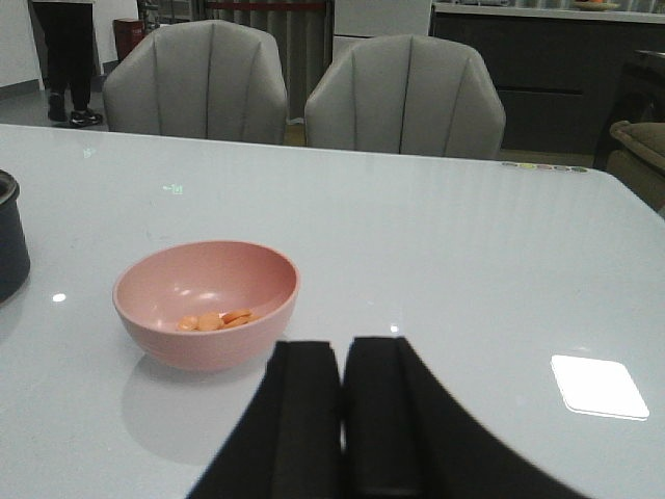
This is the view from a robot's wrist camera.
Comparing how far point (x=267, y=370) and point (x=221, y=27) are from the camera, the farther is point (x=221, y=27).
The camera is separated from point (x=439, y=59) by 1.28 metres.
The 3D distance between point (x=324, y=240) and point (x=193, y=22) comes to 1.07 metres.
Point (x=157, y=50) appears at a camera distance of 1.37 metres.
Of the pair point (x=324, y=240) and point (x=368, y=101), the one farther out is point (x=368, y=101).
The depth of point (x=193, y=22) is 1.40 metres.
